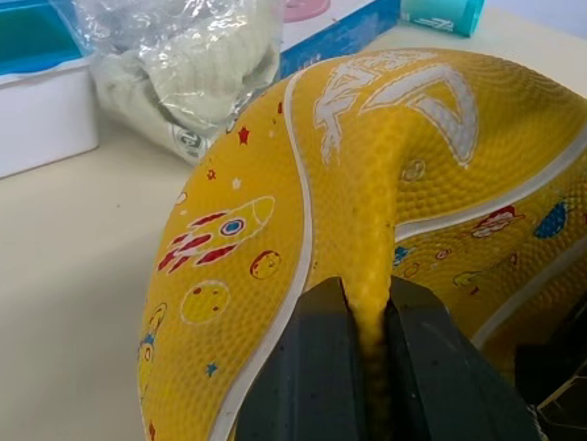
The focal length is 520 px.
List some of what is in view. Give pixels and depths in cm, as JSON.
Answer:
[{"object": "ball", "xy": [442, 188], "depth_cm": 11.1}]

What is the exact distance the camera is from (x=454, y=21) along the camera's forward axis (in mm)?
551

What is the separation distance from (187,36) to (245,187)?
0.628 ft

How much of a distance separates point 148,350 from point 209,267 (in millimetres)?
28

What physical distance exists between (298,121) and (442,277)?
54 mm

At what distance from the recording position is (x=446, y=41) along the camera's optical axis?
55.2 cm

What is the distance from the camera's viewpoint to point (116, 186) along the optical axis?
0.33 meters

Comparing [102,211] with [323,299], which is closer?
[323,299]

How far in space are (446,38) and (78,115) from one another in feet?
1.31

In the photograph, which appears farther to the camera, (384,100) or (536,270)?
(536,270)

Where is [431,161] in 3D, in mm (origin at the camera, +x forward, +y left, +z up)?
(106, -28, 12)

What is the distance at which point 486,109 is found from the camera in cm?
11.4

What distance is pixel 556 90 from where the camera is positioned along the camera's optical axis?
12.6 cm

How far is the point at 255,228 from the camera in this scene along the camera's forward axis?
0.428 ft

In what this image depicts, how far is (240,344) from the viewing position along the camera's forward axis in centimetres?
11.0

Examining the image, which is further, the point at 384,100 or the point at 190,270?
the point at 190,270

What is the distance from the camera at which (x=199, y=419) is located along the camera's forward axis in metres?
0.11

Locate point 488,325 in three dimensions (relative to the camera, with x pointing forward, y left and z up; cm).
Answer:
(14.5, -5.6, -3.0)
